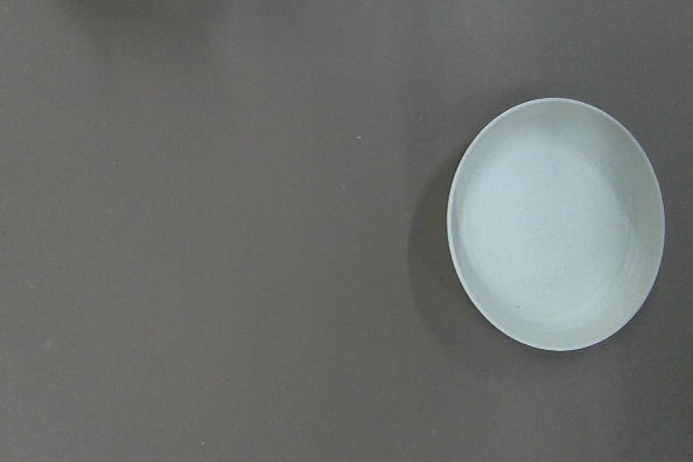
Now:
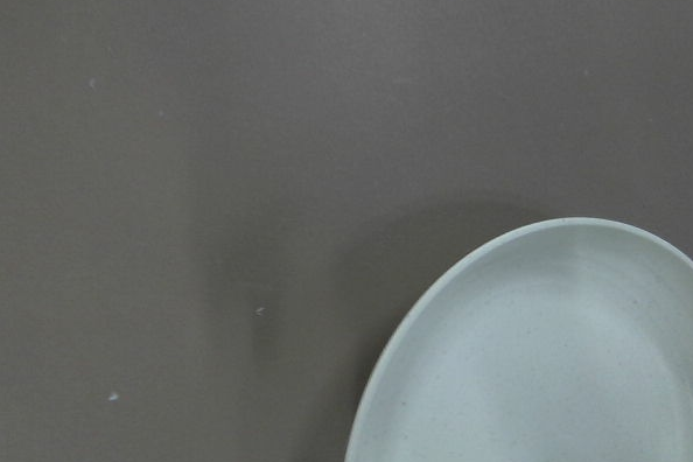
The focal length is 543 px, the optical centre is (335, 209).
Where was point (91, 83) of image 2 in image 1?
[367, 3]
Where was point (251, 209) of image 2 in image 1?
[424, 72]
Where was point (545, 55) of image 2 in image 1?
[576, 28]
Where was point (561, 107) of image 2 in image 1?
[581, 57]
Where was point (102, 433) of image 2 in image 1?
[352, 151]
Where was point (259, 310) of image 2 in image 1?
[421, 117]
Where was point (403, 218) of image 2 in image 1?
[491, 93]
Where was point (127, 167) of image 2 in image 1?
[376, 42]
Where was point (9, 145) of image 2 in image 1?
[333, 23]
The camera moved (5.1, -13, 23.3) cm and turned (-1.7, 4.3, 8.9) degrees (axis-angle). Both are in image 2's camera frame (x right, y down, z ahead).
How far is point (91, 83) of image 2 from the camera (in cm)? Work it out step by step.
Match in image 1: (367, 3)
Lens distortion: small
With the camera's turn undone = (367, 3) rotated by (1.7, -4.3, -8.9) degrees = (293, -15)
Parallax in x = 293 - 91 = 202 px
Pixels from centre = 293 - 335 = -42 px
Depth = (focal length * move right - pixels from centre * move ahead) / parallax = (543 * 5.1 - (-42) * 23.3) / 202 = (2769.3 - (-978.6)) / 202 = 3747.9 / 202 = 18.6 cm
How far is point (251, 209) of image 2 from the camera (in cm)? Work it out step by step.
Match in image 1: (424, 72)
Lens distortion: small
With the camera's turn undone = (424, 72) rotated by (1.7, -4.3, -8.9) degrees = (360, 47)
Parallax in y = 47 - 209 = -162 px
Pixels from centre = 47 - 209 = -162 px
Depth = (focal length * move down - pixels from centre * move ahead) / parallax = (543 * (-13) - (-162) * 23.3) / (-162) = (-7059 - (-3774.6)) / (-162) = -3284.4 / (-162) = 20.3 cm
